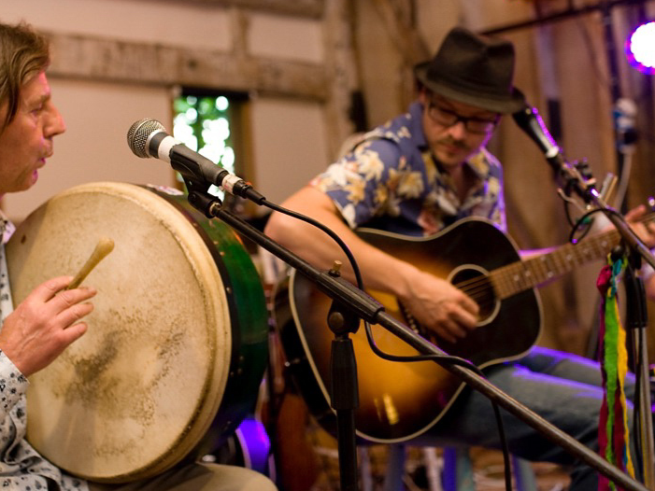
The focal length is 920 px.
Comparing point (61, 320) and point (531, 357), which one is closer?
point (61, 320)

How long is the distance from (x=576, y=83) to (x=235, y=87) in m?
2.21

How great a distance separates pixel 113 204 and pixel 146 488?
0.59 metres

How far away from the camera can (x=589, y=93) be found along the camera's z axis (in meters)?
5.69

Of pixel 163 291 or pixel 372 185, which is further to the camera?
pixel 372 185

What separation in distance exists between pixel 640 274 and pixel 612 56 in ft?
11.9

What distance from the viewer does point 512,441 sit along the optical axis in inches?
94.9

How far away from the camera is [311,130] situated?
21.9 ft

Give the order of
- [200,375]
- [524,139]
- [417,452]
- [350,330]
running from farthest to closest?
[524,139], [417,452], [200,375], [350,330]

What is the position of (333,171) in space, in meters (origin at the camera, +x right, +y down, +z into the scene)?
(0.02, -0.21, 2.54)

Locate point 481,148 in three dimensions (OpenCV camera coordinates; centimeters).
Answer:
(49, -31, 291)

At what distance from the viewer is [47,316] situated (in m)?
1.63

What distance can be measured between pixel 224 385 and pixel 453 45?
1.41m

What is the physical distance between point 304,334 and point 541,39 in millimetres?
3927

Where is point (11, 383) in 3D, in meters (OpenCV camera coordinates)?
(-0.55, 0.24, 1.59)

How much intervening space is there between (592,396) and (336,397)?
116 cm

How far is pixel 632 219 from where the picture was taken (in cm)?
263

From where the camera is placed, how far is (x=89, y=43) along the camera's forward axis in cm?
532

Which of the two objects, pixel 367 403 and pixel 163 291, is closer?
pixel 163 291

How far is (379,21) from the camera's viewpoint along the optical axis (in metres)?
6.75

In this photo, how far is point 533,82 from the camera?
591 centimetres

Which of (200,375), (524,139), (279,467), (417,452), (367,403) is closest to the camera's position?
(200,375)

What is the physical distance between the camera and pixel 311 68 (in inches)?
261
